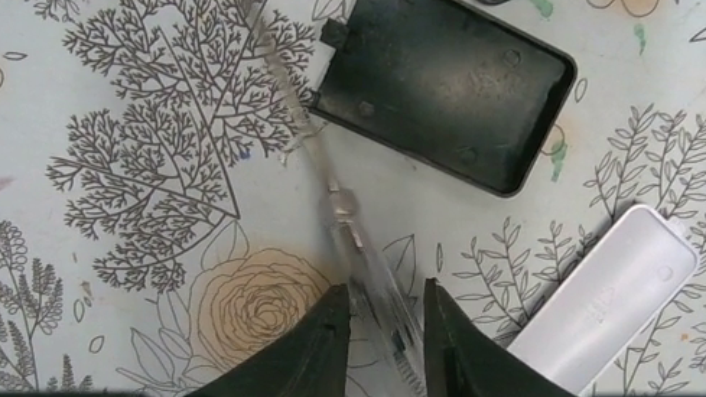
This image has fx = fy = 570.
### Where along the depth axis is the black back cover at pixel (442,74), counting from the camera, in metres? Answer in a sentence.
The camera is separated from the black back cover at pixel (442,74) by 0.140m.

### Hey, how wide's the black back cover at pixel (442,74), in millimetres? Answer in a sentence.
The width across the black back cover at pixel (442,74) works out to 39mm.

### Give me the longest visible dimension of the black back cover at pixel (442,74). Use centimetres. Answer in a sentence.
Lengthwise, the black back cover at pixel (442,74) comes in at around 6.0cm.

